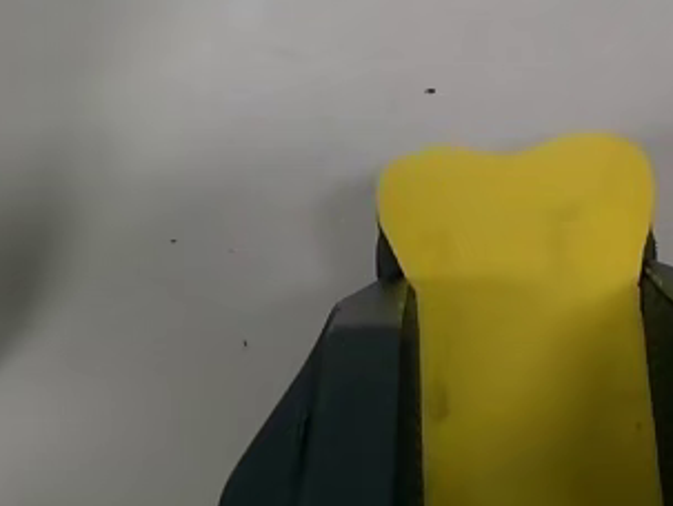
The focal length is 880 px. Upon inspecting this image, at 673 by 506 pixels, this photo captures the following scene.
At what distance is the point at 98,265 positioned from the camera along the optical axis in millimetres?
111

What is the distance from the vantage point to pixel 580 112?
11.3cm

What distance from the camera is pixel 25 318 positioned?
109mm

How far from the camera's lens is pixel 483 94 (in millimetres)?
115

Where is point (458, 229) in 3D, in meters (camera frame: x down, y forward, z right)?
(-0.003, 0.097, 0.014)

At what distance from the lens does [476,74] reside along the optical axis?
0.116m

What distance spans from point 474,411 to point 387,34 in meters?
0.055

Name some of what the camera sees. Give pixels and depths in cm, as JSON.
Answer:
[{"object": "eraser", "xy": [520, 422], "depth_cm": 8.7}]

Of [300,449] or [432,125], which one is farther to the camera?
[432,125]

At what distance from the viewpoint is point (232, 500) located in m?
0.068

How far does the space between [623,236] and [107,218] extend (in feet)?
0.205

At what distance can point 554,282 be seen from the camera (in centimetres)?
9.2

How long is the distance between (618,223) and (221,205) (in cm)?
4.9

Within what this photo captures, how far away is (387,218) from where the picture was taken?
0.099m

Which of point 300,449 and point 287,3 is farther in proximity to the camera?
point 287,3

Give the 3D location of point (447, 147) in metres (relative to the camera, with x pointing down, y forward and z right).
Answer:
(-0.014, 0.113, 0.015)
